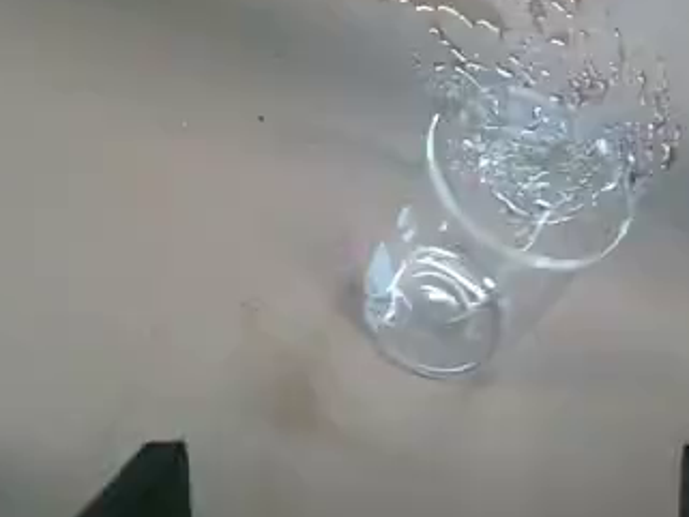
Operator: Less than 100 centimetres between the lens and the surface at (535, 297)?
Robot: yep
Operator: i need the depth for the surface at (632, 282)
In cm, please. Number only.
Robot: 47.8
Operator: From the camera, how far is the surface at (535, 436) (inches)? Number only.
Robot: 16.1
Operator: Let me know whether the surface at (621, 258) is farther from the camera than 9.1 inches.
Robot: yep
